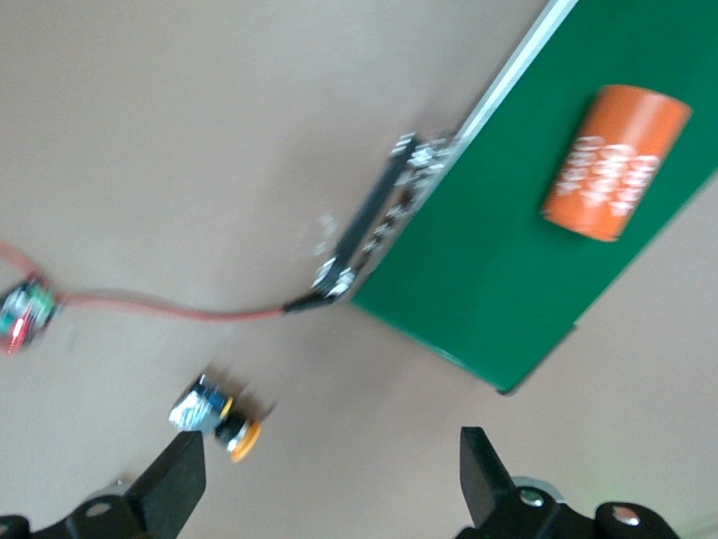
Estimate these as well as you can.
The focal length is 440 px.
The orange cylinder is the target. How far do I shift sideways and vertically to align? Adjust 16.4 centimetres to the right and 13.6 centimetres up.
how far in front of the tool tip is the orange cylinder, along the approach It's 9.6 centimetres.
